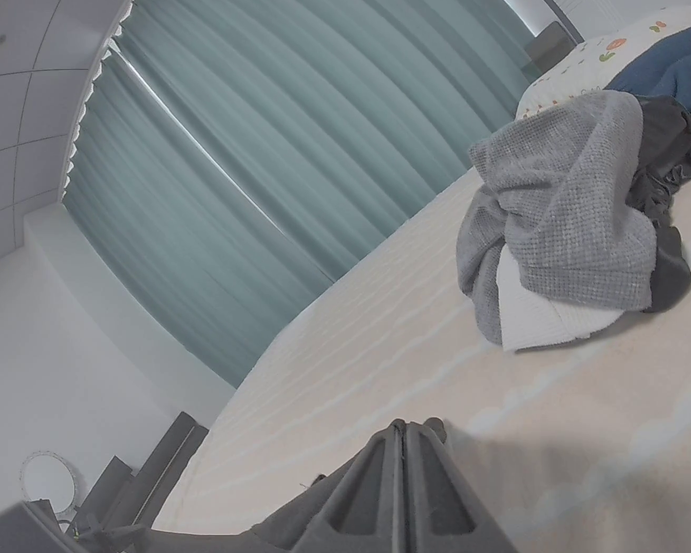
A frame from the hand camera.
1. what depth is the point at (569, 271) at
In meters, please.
about 0.123 meters
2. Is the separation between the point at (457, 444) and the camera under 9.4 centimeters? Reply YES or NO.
NO
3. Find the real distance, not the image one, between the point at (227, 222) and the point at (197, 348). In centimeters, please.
about 128.3 centimeters
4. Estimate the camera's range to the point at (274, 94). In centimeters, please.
about 130.5 centimeters
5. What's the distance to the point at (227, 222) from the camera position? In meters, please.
about 1.701 meters
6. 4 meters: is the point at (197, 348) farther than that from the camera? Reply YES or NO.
NO
